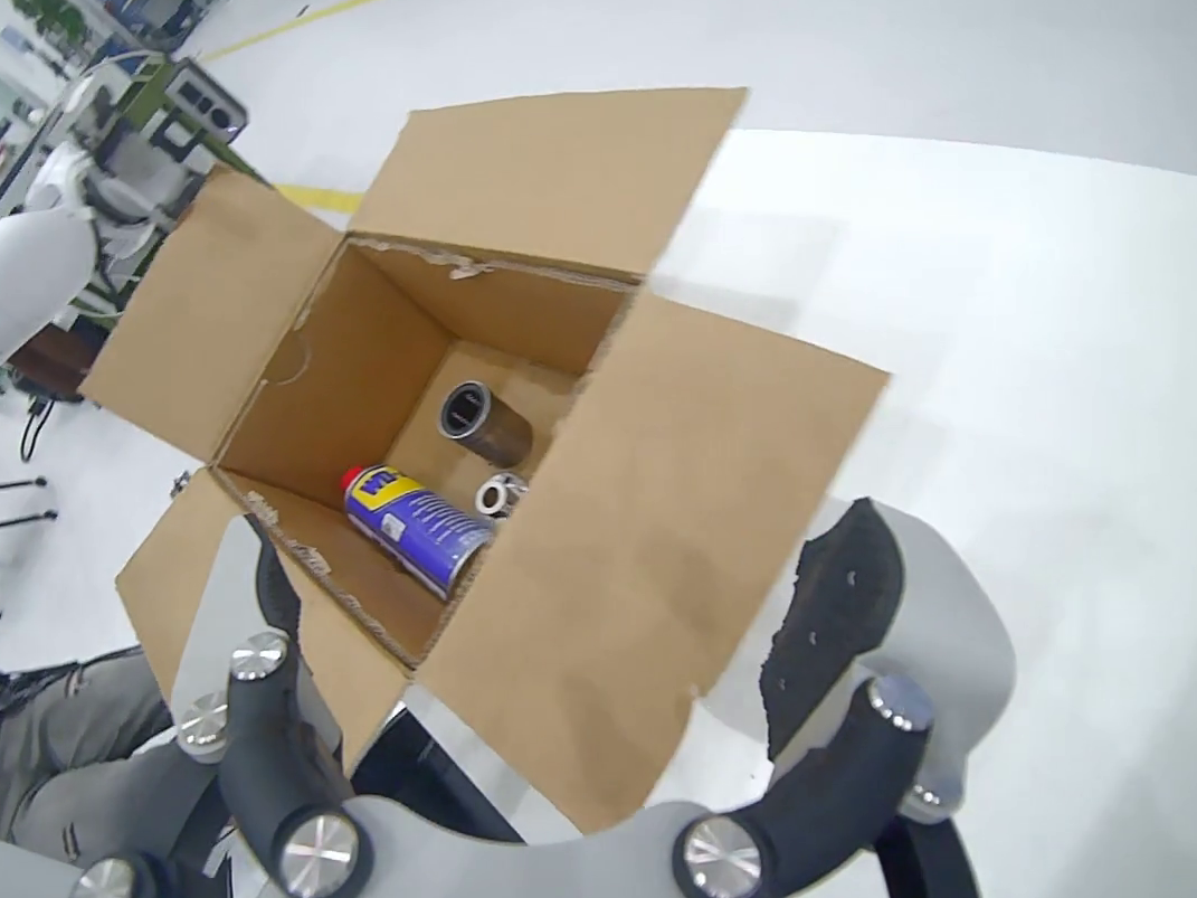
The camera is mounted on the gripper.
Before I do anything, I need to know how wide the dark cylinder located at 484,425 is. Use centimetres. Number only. 4.7
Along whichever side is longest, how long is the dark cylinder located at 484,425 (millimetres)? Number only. 84
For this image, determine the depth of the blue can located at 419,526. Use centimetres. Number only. 41.8
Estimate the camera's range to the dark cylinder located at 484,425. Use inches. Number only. 16.7
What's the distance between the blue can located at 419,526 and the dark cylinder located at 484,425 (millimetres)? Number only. 94
